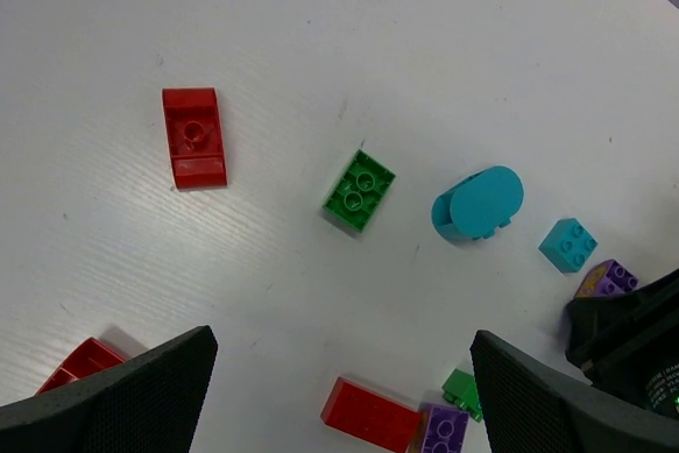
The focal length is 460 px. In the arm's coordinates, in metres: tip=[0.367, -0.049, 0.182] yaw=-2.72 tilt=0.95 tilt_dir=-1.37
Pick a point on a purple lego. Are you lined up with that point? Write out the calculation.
Purple lego: at (435, 451)
Spot straight below the gripper: (281, 315)
Offset right in the image ≈ 0.110 m
Offset up in the image ≈ -0.097 m
Image right, in the arm's axes = (cos(yaw), sin(yaw)) = (cos(-2.72), sin(-2.72)) = (-0.912, -0.409)
Image up, in the arm's axes = (-sin(yaw), cos(yaw)) = (0.409, -0.912)
Move = offset right × image right + offset up × image up = 0.110 × (-0.912, -0.409) + (-0.097) × (0.409, -0.912) = (-0.140, 0.043) m
Target = tip + move = (0.367, -0.049) + (-0.140, 0.043) = (0.227, -0.006) m
Distance to move = √((-0.140)² + 0.043²) = 0.146 m
Lined up (within 0.02 m)? 0.146 ≥ 0.02, so no
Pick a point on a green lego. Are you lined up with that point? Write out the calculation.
Green lego: at (362, 186)
Spot straight below the gripper: (281, 315)
Offset right in the image ≈ 0.053 m
Offset up in the image ≈ 0.089 m
Image right, in the arm's axes = (cos(yaw), sin(yaw)) = (cos(-2.72), sin(-2.72)) = (-0.912, -0.409)
Image up, in the arm's axes = (-sin(yaw), cos(yaw)) = (0.409, -0.912)
Move = offset right × image right + offset up × image up = 0.053 × (-0.912, -0.409) + 0.089 × (0.409, -0.912) = (-0.012, -0.103) m
Target = tip + move = (0.367, -0.049) + (-0.012, -0.103) = (0.355, -0.152) m
Distance to move = √((-0.012)² + (-0.103)²) = 0.104 m
Lined up (within 0.02 m)? 0.104 ≥ 0.02, so no
